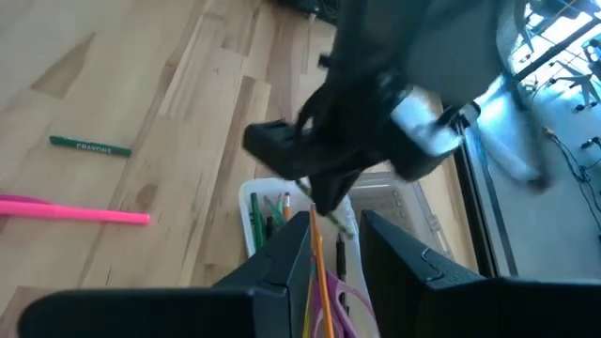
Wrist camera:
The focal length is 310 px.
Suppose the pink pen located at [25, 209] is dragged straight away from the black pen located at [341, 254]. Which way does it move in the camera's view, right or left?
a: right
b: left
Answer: b
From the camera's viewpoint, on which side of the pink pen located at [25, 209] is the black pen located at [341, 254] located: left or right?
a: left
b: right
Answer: b
